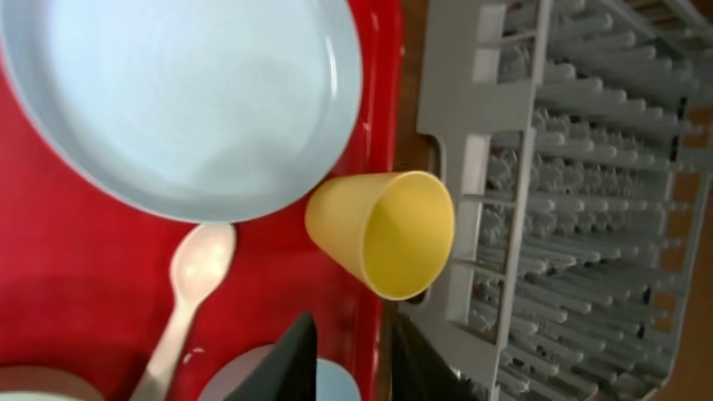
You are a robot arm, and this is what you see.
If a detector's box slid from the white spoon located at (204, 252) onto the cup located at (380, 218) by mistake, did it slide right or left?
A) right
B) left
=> A)
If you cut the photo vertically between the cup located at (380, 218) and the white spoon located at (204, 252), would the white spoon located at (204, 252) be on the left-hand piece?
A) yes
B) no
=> A)
